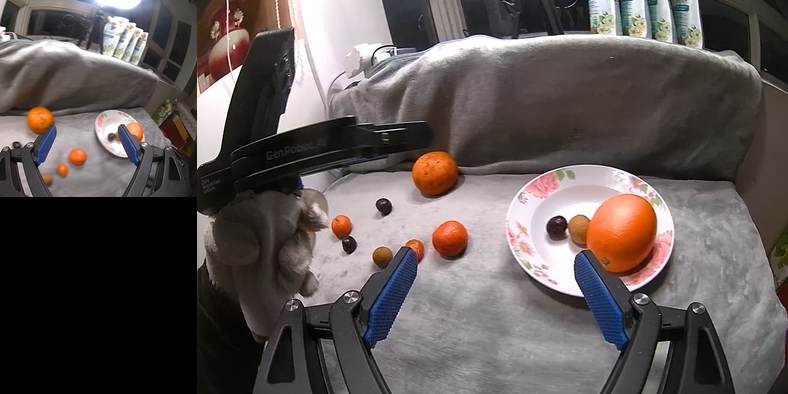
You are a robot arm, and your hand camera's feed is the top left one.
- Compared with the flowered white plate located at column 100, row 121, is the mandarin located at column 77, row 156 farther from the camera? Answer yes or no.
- no
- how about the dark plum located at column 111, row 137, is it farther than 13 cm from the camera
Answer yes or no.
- yes
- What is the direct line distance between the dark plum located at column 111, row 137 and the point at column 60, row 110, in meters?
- approximately 0.181 m
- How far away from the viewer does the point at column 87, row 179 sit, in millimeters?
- approximately 153 mm
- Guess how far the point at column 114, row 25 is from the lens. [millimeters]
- approximately 358 mm
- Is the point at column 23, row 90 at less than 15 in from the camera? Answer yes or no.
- yes
